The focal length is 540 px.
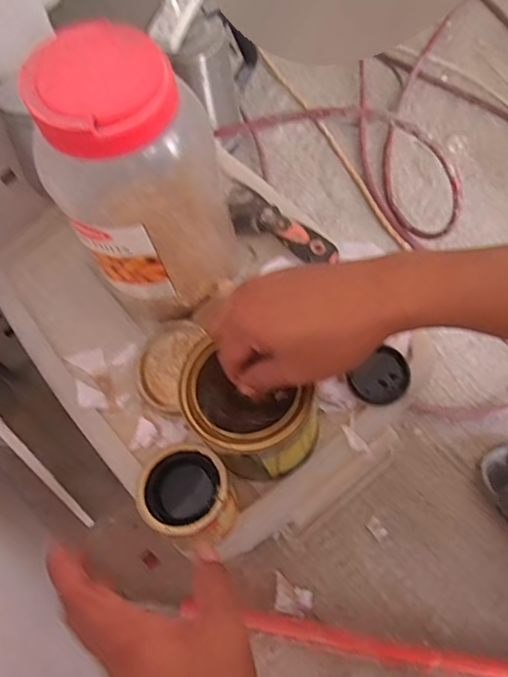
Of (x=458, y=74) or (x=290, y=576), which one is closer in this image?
(x=290, y=576)

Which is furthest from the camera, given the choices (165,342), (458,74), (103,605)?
(458,74)

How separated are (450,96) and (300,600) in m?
0.954

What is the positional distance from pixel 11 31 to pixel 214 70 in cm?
43.5

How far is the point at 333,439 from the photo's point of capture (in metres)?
0.525

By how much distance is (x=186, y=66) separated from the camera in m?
0.871

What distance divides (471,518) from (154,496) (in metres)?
0.484

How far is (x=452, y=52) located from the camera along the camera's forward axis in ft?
3.698

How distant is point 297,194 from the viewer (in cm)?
100.5

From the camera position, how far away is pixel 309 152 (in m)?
1.041

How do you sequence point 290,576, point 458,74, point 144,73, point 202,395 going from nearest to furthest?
1. point 144,73
2. point 202,395
3. point 290,576
4. point 458,74

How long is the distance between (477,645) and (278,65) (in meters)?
1.075

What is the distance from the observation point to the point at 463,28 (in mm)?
1144

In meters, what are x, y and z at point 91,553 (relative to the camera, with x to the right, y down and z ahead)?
(-0.214, 0.283, 0.713)

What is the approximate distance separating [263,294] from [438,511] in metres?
0.532

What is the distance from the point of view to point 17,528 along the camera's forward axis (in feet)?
2.137

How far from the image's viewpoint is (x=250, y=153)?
3.412 ft

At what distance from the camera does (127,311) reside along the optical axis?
0.622 metres

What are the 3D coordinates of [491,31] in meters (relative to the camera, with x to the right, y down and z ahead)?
(0.490, -0.633, 1.124)

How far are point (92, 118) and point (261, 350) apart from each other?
0.200m

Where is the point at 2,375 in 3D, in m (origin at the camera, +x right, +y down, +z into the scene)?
(-0.389, 0.058, 0.856)

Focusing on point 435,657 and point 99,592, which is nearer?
point 99,592
